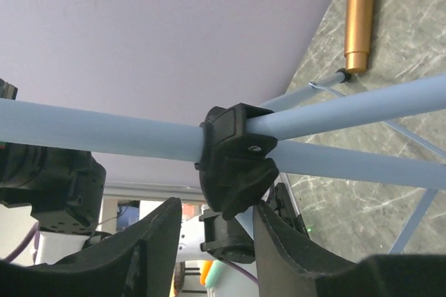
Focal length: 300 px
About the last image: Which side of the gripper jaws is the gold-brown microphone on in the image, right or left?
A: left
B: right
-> B
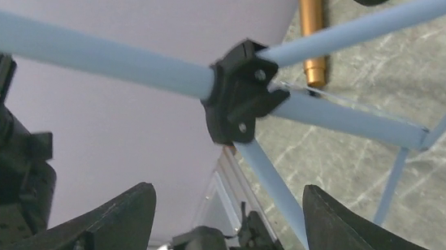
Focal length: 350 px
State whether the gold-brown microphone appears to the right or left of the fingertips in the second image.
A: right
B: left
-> A
